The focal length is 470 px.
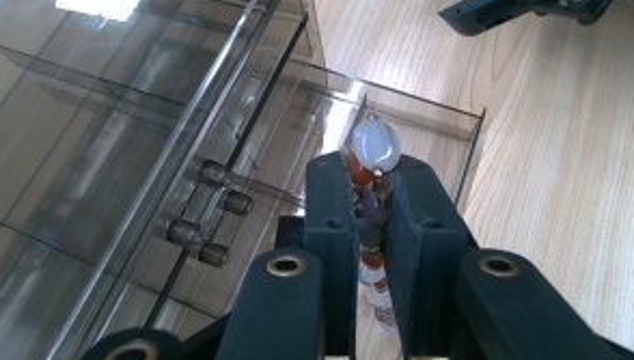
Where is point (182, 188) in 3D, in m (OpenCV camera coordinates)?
(-0.049, 0.003, 0.172)

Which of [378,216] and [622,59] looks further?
[622,59]

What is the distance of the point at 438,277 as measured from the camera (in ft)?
0.261

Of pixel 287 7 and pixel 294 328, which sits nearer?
pixel 294 328

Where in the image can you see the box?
[78,123]

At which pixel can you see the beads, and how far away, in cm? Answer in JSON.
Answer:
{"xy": [374, 147], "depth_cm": 10.3}

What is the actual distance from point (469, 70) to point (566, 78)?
57mm

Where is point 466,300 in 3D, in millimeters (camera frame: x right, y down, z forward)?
(22, 18, 70)

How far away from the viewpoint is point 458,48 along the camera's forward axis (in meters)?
0.296

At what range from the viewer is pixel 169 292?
0.190 m

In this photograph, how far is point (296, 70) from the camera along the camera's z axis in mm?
244

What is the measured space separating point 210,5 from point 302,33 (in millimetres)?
55

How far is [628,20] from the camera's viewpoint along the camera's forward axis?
11.47 inches

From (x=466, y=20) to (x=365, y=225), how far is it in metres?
0.180

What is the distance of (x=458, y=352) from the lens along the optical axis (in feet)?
0.251

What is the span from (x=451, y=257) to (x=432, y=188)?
0.018m

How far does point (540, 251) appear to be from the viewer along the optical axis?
0.245 metres

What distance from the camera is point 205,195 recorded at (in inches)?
7.14

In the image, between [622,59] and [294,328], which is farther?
[622,59]
